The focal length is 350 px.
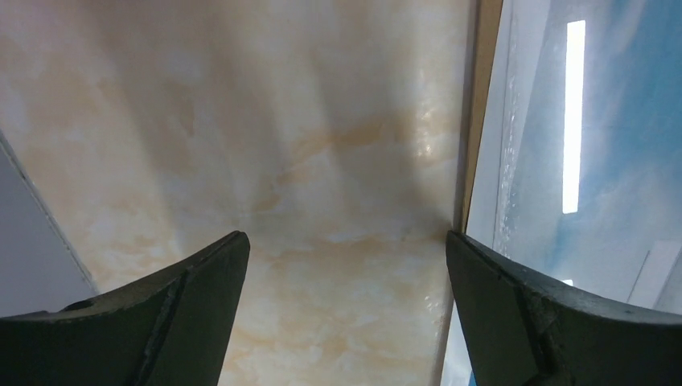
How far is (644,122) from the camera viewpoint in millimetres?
122

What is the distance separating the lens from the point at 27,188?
15.5cm

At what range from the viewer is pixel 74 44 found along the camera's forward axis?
12.7 centimetres

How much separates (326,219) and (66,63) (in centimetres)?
11.7

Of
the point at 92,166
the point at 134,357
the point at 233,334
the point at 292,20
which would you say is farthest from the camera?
the point at 233,334

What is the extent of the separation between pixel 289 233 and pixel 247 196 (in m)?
0.03

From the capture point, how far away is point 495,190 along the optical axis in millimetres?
138

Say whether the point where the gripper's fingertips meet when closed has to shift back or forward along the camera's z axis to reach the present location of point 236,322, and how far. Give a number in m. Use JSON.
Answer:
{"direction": "forward", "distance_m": 0.030}

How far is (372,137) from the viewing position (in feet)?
0.44

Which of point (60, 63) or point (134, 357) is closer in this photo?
point (134, 357)

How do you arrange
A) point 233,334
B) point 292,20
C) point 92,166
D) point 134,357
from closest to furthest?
point 134,357, point 292,20, point 92,166, point 233,334

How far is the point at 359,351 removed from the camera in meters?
0.18

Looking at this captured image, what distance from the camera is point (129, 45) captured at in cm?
12.6

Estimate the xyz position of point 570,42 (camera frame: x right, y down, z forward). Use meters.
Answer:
(0.074, -0.050, 0.114)

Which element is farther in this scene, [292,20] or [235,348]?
[235,348]

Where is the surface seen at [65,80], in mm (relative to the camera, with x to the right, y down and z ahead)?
(-109, -44, 133)

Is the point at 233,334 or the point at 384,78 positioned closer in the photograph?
the point at 384,78

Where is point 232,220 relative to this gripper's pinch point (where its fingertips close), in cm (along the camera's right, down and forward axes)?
(-5.1, -0.7, 0.5)

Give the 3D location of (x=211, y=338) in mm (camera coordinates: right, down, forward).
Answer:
(-43, 46, 109)

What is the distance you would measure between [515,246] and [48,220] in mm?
213

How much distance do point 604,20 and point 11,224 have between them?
0.26 metres

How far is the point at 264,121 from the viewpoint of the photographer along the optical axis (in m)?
0.13

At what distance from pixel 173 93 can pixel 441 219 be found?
118 mm

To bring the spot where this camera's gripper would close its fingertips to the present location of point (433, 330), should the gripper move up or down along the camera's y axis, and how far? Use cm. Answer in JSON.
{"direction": "down", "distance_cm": 4.9}

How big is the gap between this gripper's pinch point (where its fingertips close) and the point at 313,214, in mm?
18

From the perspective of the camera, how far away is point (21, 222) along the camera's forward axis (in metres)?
0.16
